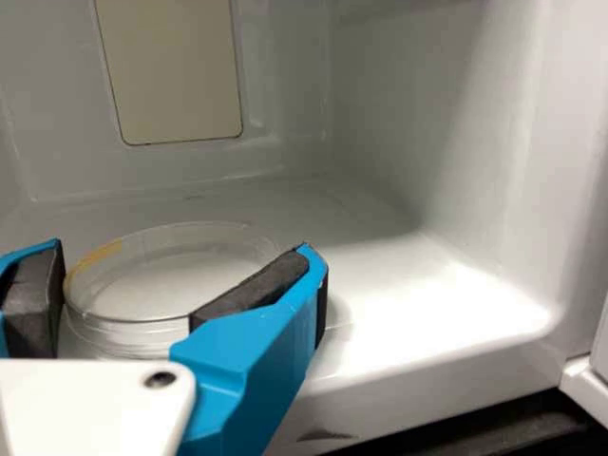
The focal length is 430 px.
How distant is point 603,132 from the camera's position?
139 millimetres
